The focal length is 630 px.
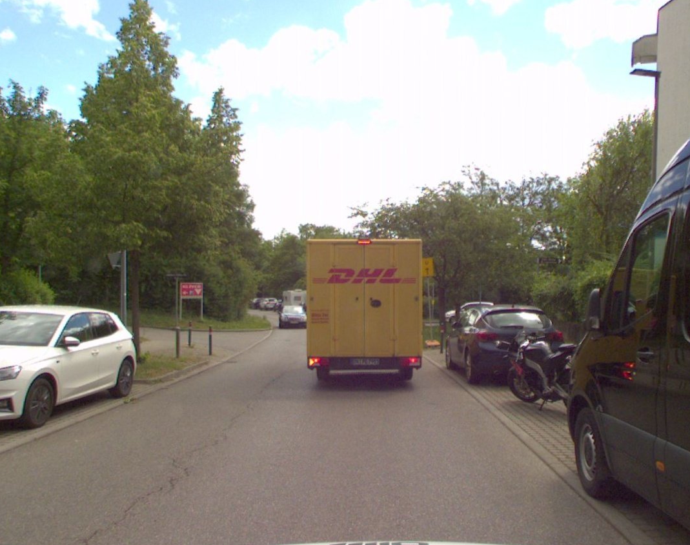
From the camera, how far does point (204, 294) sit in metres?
35.7

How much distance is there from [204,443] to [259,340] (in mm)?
19994

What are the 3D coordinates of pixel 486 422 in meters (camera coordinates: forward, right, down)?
(7.88, 1.82, 1.91)

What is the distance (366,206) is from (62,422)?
65.7ft

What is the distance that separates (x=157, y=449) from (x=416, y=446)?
2.76 meters

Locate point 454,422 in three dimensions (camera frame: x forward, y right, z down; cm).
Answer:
(788, 141, 190)

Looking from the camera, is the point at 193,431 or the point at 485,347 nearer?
the point at 193,431

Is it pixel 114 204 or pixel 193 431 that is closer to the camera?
pixel 193 431

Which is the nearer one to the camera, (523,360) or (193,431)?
(193,431)

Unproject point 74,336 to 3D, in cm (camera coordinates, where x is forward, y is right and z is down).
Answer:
(896, -380, 92)

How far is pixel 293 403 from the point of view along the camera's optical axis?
9.72 meters

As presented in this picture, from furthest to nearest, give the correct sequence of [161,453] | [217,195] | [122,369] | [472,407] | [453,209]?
[453,209] > [217,195] > [122,369] > [472,407] > [161,453]

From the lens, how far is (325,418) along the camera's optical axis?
8.31 metres

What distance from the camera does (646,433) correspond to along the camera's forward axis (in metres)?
3.71

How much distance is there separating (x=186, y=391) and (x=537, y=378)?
6.09 meters

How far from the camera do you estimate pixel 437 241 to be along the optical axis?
22.9m

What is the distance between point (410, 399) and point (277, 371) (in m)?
5.35

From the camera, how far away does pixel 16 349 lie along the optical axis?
26.1ft

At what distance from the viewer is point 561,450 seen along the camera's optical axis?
618 cm

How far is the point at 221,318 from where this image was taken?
36.9 metres

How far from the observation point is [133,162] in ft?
39.2

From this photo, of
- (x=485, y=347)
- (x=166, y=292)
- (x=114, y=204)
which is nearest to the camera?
(x=485, y=347)

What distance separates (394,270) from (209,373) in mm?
5725
